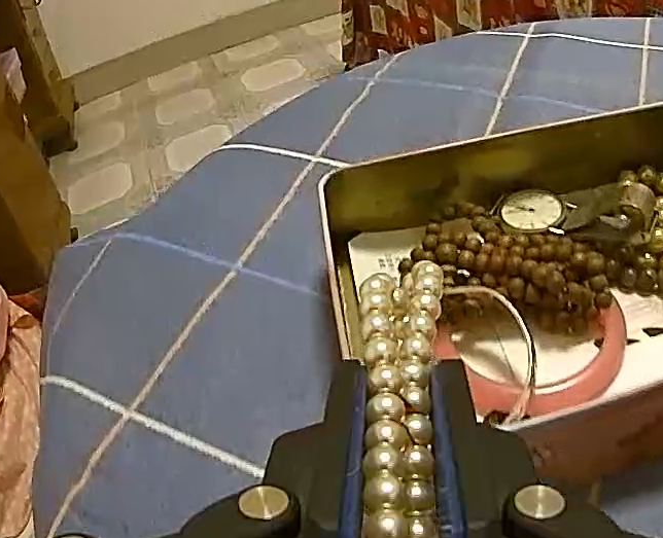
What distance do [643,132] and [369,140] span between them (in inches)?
6.34

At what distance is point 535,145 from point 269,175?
156 millimetres

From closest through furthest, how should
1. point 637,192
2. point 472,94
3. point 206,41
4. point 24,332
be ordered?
point 637,192 < point 472,94 < point 24,332 < point 206,41

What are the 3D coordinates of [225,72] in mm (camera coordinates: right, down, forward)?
(-366, -658, 2057)

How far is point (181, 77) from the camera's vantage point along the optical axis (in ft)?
6.925

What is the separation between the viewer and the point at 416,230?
311 millimetres

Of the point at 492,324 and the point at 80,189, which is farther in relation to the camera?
the point at 80,189

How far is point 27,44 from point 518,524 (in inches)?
75.51

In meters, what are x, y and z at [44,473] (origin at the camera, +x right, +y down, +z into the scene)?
(-0.122, 0.088, 0.239)

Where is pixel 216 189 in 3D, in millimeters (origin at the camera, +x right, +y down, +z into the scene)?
(-67, -45, 363)

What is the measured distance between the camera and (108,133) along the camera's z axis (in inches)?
75.21

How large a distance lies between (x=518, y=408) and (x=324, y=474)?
154 millimetres

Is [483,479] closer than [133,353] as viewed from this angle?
Yes

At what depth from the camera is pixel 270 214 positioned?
13.35 inches

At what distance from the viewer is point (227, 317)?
0.288m

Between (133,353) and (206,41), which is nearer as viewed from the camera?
(133,353)

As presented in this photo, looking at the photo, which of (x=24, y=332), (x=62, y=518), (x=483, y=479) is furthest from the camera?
(x=24, y=332)

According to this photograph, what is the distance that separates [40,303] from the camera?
115.1 cm

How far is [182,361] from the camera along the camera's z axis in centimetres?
27.1

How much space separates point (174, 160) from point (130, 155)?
175 mm

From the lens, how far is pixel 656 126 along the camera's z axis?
0.929ft

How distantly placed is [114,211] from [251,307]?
1369 mm

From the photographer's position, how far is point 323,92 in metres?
0.425
